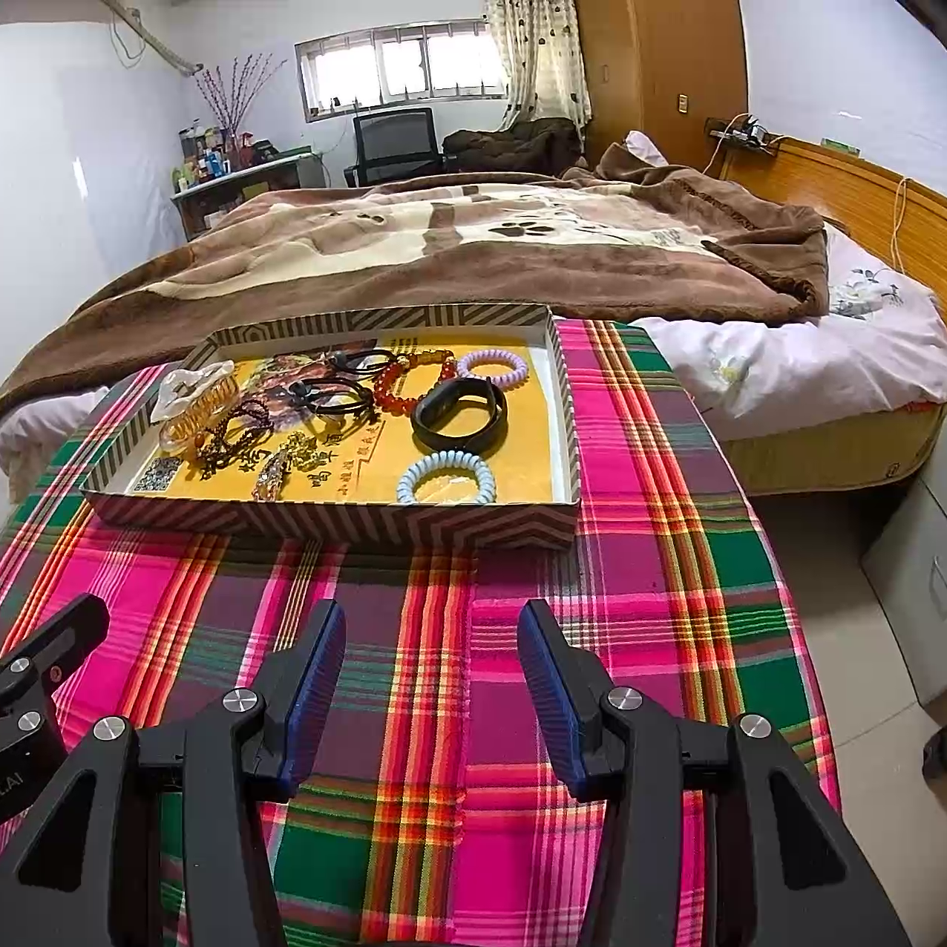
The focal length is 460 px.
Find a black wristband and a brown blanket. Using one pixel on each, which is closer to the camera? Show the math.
Black wristband: at (441, 400), depth ~ 29.7 cm
Brown blanket: at (631, 239), depth ~ 79.0 cm
Depths: 29.7 < 79.0
Answer: black wristband
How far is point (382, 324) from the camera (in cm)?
38.9
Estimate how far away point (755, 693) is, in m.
0.154
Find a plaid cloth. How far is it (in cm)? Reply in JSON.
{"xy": [433, 822], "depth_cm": 14.3}
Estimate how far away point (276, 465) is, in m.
0.292
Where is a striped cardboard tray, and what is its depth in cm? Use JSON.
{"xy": [363, 524], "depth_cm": 22.8}
